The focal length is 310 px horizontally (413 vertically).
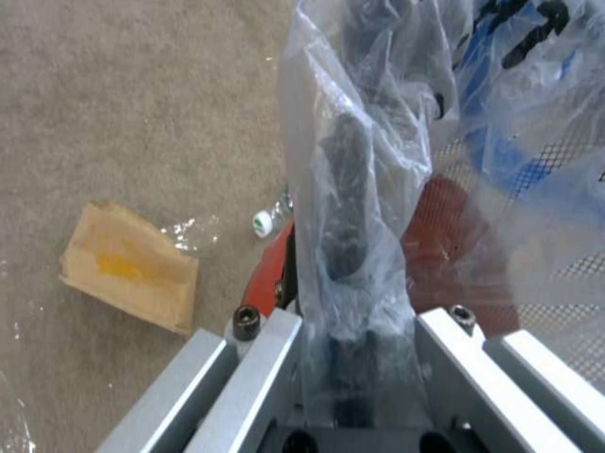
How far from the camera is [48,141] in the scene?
45.5 centimetres

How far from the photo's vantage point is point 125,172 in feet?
1.597

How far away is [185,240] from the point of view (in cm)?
48.9

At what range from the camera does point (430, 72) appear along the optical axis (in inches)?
4.17

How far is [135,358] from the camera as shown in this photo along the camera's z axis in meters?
0.398

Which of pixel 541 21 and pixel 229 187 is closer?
pixel 541 21

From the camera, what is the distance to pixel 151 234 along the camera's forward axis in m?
0.384

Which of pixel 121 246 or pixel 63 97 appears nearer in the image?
pixel 121 246

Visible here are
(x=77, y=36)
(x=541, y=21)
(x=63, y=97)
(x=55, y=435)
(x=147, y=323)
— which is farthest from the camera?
(x=77, y=36)

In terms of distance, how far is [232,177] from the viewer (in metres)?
0.578

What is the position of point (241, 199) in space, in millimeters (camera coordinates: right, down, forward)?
(-113, -37, 570)

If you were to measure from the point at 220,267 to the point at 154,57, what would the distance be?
355 mm

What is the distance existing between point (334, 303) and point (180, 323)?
1.121 ft

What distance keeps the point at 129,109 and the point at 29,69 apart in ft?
0.486

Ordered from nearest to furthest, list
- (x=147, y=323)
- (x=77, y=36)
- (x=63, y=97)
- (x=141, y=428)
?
(x=141, y=428)
(x=147, y=323)
(x=63, y=97)
(x=77, y=36)

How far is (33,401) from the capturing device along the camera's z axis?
13.47 inches

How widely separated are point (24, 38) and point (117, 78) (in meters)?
0.145

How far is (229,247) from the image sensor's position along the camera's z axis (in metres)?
0.521

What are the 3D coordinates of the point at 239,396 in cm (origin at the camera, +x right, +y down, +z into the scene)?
(-1.3, 2.7, 6.6)

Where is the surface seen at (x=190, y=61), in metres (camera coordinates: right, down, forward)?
(-0.235, -0.261, 0.648)

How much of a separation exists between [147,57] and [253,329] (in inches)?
25.21

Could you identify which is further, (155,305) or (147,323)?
(147,323)

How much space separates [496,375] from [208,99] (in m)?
0.643
